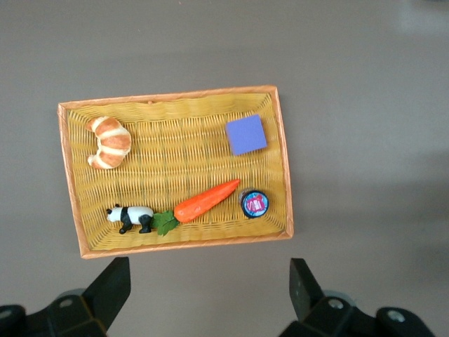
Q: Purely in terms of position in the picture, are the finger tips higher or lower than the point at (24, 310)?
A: higher
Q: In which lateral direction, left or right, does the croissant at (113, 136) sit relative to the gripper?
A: left
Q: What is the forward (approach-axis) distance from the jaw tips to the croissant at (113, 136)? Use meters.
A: 0.340 m
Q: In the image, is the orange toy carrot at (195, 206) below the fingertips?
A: no
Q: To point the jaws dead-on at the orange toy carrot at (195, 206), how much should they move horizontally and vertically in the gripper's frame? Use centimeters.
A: 5.1 cm to the left, 3.7 cm down
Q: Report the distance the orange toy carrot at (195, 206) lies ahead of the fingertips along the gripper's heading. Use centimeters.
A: 35.7 cm
